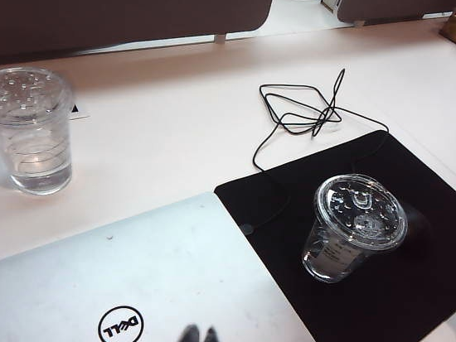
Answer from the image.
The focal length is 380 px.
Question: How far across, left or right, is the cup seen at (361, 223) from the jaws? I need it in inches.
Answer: 5.0 inches right, more or less.

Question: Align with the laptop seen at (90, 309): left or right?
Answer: The answer is left.

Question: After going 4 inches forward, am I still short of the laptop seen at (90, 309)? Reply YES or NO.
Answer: YES

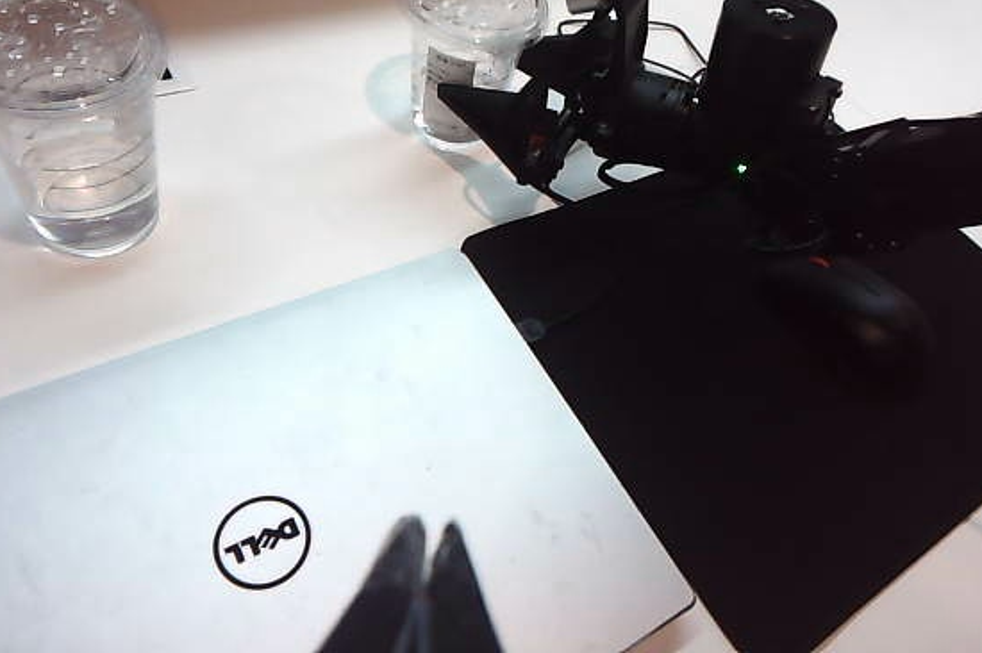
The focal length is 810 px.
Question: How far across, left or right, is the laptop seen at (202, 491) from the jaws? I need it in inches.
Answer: 5.1 inches left, more or less.

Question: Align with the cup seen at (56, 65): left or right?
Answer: The answer is left.

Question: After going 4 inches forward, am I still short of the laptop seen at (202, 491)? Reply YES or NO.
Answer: YES

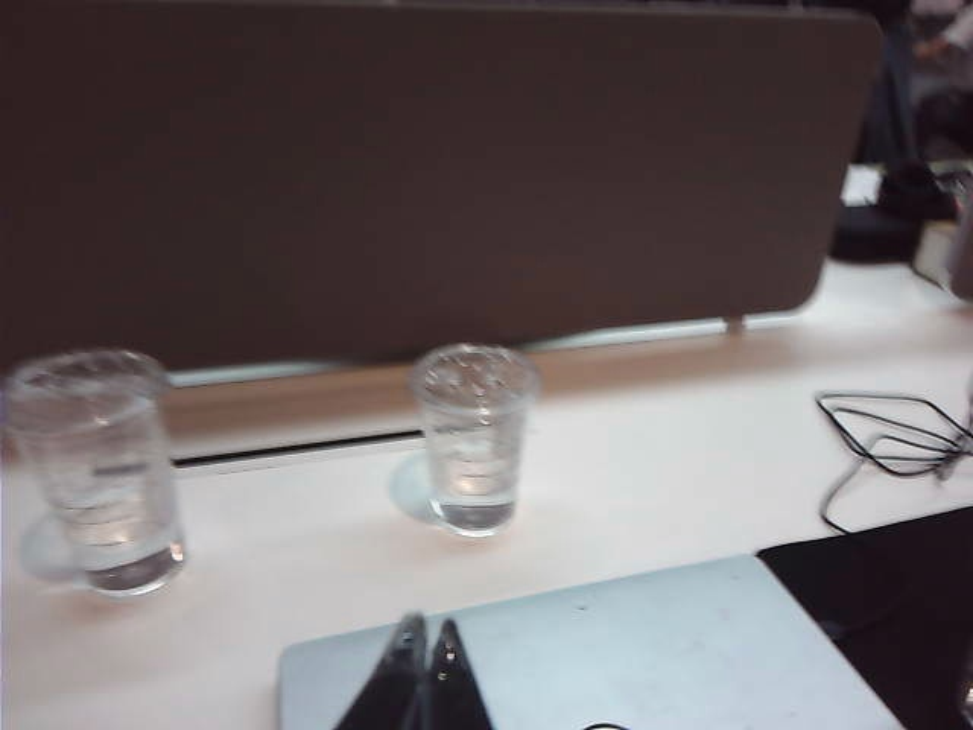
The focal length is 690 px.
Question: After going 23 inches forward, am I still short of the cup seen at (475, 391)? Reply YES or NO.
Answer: NO

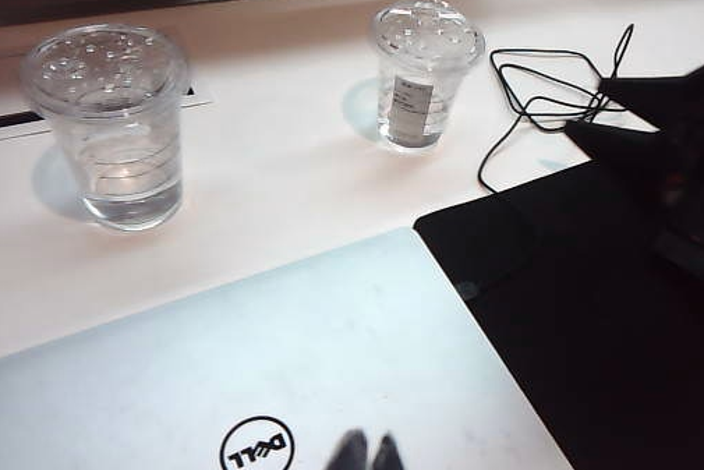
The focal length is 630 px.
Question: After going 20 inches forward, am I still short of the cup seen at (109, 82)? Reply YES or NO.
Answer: NO

